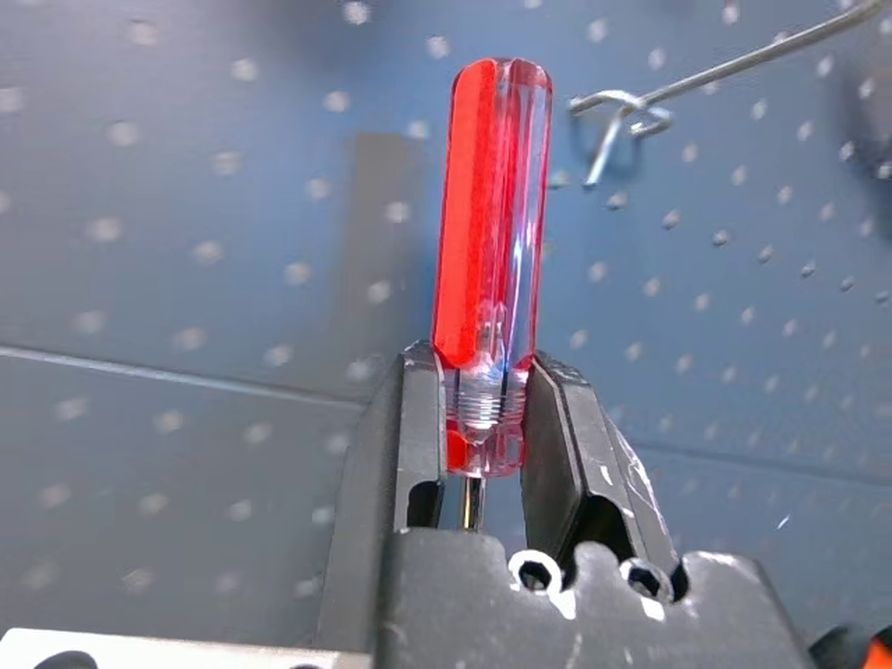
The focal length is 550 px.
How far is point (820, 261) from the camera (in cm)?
22.1
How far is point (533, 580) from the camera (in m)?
0.062
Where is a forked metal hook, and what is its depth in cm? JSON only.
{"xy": [620, 112], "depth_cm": 18.5}
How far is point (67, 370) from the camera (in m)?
0.148
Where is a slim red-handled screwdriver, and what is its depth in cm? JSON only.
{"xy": [496, 209], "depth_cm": 11.3}
